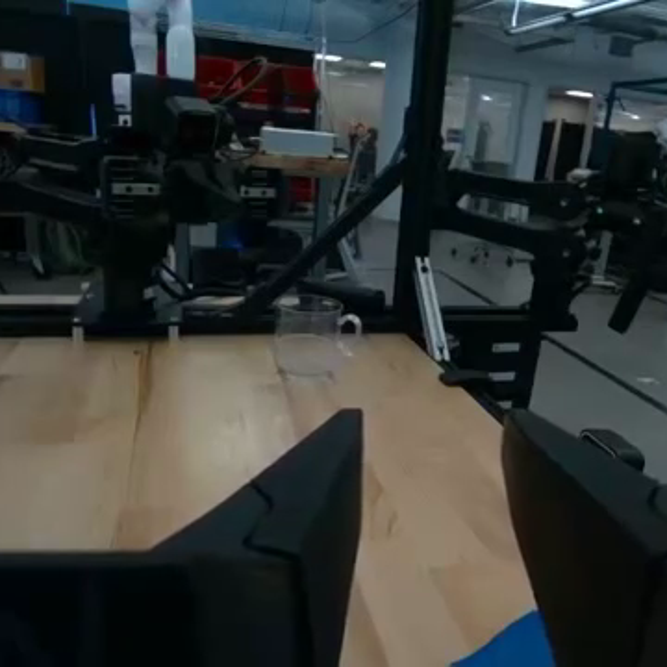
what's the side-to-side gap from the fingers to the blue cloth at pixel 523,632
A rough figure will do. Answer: 6 cm to the right
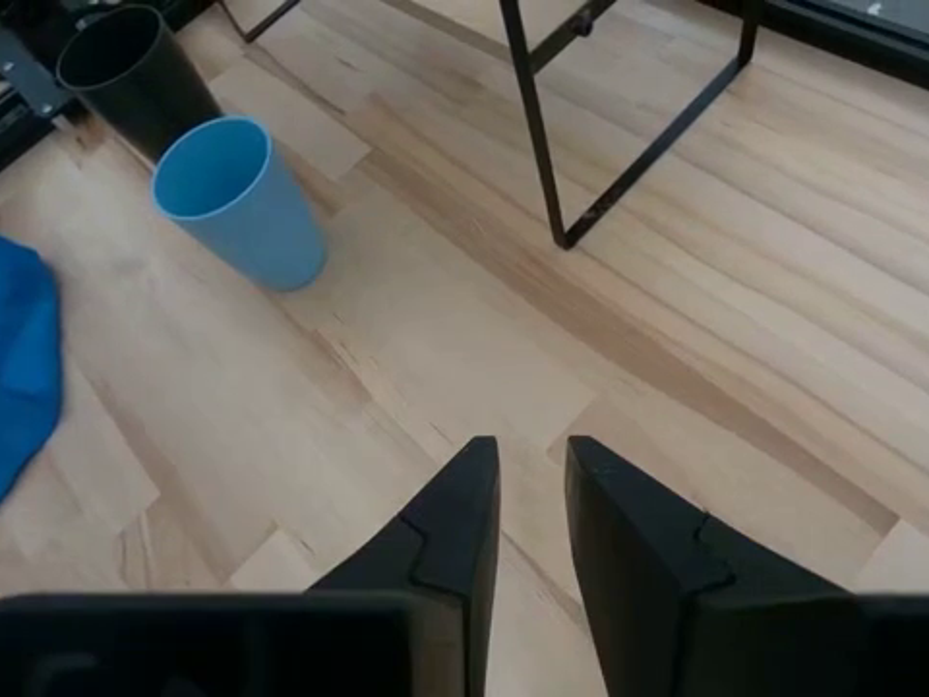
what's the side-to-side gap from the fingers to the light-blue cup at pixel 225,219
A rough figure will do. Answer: 16 cm to the left
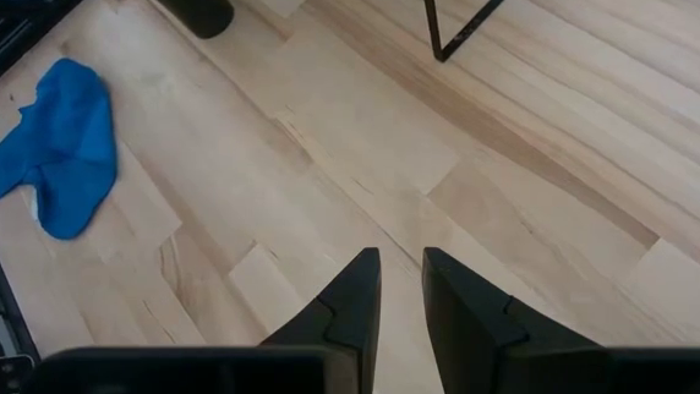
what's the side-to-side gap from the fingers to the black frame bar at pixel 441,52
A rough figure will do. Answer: 6 cm to the right
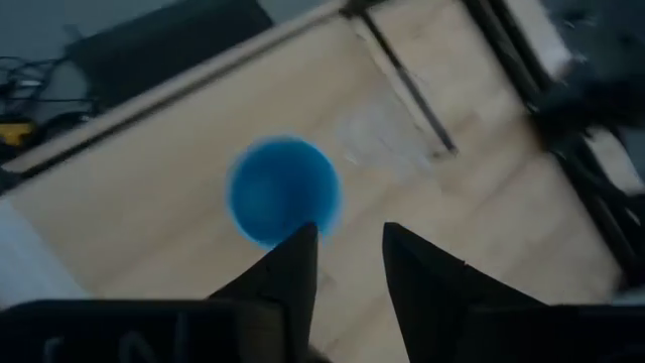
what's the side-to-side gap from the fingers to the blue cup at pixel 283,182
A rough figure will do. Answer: 4 cm to the left
